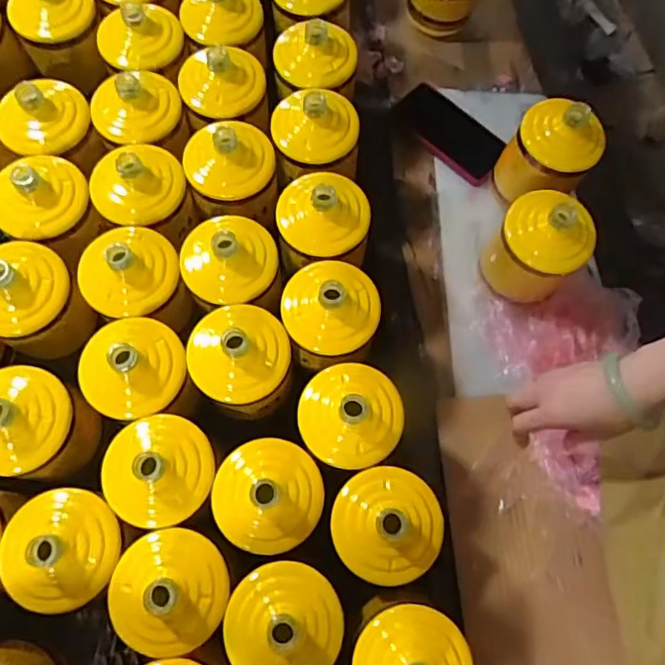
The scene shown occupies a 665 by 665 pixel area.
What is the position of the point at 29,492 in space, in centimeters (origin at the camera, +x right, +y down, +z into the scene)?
(-31.0, 16.3, 56.9)

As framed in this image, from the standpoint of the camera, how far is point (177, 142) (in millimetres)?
633

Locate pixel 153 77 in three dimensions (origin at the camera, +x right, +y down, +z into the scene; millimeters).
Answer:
(-197, -282, 616)

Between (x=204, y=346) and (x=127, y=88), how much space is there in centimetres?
30.2

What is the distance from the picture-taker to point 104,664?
563 millimetres

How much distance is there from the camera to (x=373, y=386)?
52.2 centimetres

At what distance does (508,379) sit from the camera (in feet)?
2.199

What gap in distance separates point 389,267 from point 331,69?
241mm

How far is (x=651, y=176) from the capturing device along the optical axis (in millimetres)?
1923

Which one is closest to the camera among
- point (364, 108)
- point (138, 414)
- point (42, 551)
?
point (42, 551)

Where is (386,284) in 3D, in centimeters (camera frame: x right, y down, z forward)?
(6.8, -6.1, 70.3)

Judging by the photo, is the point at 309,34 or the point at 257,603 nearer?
the point at 257,603

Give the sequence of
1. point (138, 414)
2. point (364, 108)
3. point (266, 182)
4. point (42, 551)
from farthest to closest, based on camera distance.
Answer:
1. point (364, 108)
2. point (266, 182)
3. point (138, 414)
4. point (42, 551)

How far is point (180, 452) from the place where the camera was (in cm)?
49.3

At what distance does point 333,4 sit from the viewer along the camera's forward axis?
695mm

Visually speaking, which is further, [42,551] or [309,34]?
[309,34]

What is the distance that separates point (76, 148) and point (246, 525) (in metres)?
0.443

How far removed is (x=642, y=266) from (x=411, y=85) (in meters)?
1.320

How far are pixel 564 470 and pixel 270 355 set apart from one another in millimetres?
352

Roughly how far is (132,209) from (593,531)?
61.0 centimetres

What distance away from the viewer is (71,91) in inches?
24.25

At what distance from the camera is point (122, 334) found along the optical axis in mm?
528

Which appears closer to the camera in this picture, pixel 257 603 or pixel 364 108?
pixel 257 603
